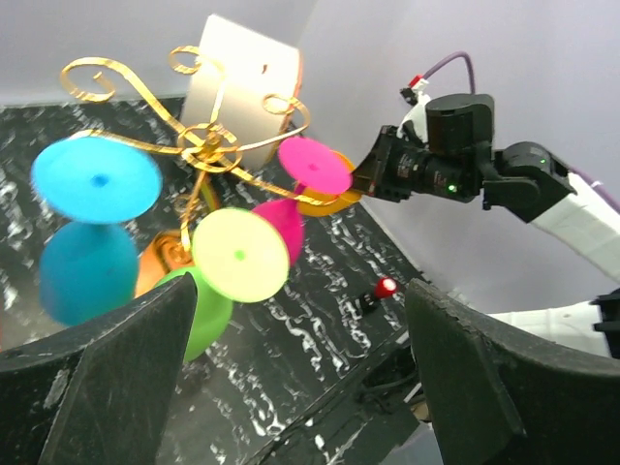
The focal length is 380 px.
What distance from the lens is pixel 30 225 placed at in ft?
1.797

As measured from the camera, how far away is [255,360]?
582 millimetres

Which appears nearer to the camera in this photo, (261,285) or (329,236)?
(261,285)

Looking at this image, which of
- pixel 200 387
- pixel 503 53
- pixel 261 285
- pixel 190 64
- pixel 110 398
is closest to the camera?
pixel 110 398

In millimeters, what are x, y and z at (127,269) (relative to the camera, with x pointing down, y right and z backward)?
(29, -146, -315)

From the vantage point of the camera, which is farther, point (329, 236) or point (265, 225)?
point (329, 236)

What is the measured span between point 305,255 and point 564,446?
2.284ft

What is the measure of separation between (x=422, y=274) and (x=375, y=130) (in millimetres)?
359

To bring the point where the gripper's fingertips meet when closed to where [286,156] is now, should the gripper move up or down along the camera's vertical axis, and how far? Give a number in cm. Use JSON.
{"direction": "up", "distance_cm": 9.0}

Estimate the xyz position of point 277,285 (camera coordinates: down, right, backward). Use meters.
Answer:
(0.037, -0.019, -0.280)

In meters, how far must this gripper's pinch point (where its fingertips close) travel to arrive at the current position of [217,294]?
0.188

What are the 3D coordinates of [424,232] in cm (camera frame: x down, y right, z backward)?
(-0.8, 28.9, -90.2)

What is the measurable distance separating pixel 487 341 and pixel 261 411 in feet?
1.712

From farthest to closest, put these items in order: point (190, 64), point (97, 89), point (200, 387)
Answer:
1. point (190, 64)
2. point (97, 89)
3. point (200, 387)

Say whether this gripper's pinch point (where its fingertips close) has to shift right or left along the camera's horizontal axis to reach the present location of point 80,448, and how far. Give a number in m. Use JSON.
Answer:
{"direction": "left", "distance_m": 0.043}

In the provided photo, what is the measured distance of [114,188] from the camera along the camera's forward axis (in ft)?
0.827

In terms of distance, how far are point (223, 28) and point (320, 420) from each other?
0.648 meters

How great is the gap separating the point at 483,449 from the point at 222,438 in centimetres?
49.3

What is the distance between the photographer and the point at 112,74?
75.6cm

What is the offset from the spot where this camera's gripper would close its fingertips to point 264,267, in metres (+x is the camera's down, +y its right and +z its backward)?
(0.005, -0.027, -0.135)

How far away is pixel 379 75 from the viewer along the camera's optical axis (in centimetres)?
85.8

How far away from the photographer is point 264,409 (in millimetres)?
546

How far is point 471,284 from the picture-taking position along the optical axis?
0.861 m

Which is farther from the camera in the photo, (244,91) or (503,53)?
(503,53)

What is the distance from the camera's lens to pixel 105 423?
0.274ft

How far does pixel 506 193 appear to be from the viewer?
40.2cm

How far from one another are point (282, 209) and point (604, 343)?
0.419 meters
